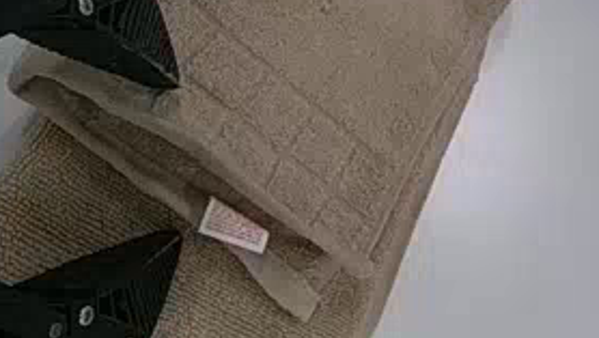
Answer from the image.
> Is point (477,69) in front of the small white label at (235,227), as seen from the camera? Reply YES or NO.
NO
